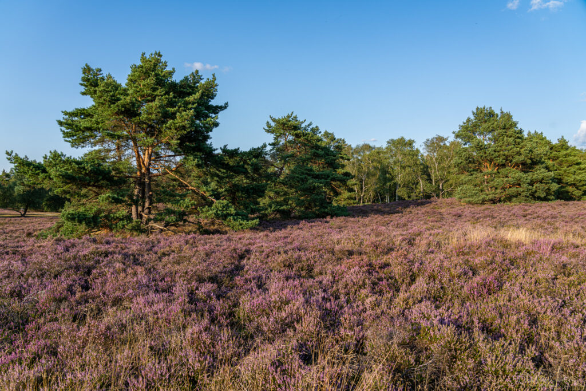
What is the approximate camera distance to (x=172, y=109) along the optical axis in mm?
10555

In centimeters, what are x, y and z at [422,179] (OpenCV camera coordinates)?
(2731, -339, 5025)

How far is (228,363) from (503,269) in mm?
5454

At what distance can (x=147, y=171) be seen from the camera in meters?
12.6

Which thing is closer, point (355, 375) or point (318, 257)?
point (355, 375)

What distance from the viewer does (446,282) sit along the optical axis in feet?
13.9

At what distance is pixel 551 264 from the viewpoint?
474 cm

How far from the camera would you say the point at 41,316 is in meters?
3.35

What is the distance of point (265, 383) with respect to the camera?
197 centimetres

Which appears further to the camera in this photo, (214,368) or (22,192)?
(22,192)

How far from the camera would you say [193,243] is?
8.40 metres

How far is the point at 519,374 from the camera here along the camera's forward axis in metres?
2.02

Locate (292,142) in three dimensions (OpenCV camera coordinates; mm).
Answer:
(-28, -5217, 23281)

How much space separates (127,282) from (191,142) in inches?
366

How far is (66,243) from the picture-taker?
7617 mm

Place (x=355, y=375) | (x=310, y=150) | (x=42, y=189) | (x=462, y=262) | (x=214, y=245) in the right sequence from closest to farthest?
(x=355, y=375)
(x=462, y=262)
(x=214, y=245)
(x=310, y=150)
(x=42, y=189)

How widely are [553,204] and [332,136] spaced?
2316 centimetres

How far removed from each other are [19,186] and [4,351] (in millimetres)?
41207

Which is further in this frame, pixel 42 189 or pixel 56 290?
pixel 42 189

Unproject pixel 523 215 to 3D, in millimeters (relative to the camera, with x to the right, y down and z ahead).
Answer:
(15770, 1368, 16219)

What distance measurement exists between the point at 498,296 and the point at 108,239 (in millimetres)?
11164

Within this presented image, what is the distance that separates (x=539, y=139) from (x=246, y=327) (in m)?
48.4

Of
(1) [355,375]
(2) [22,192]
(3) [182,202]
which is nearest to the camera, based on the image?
(1) [355,375]
